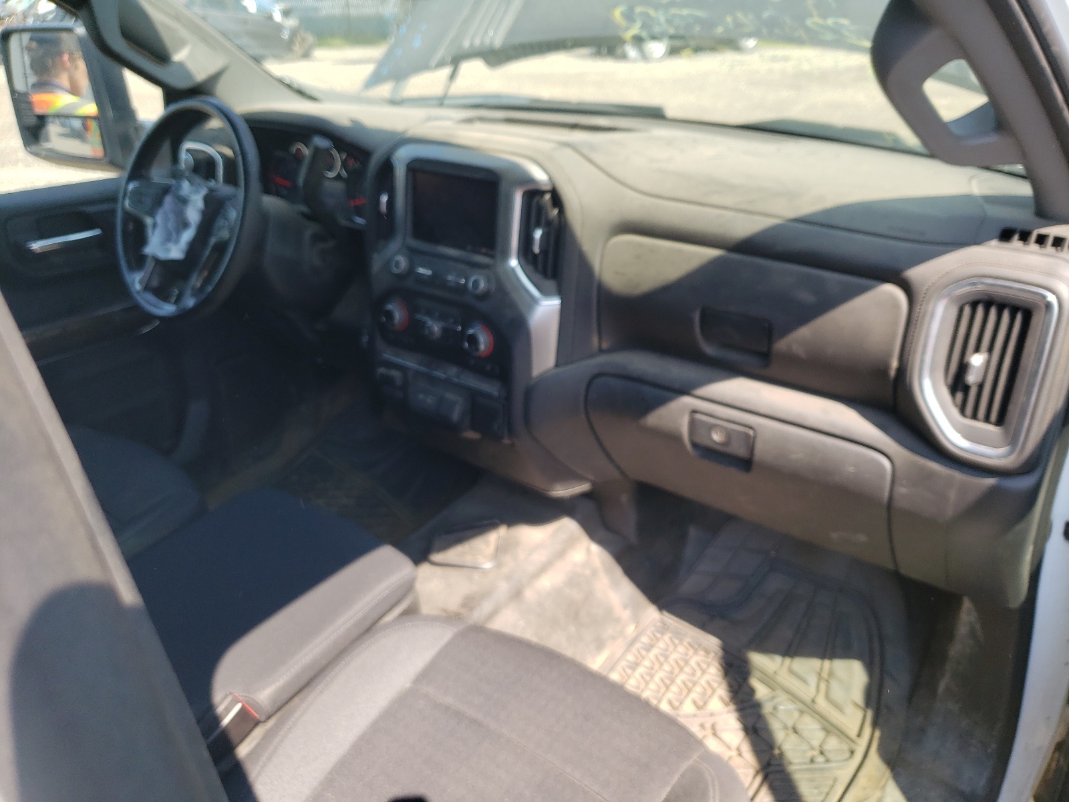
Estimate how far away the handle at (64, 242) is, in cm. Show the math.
Opposite edges: (26, 249), (102, 234)
Real size: about 15.2 cm
Apparent size = sqrt((102 - 26)^2 + (249 - 234)^2) = 77 px
Focal length: about 800 px
Distance = focal length * real size / apparent size = 800 * 15.2 / 77 = 157.9 cm
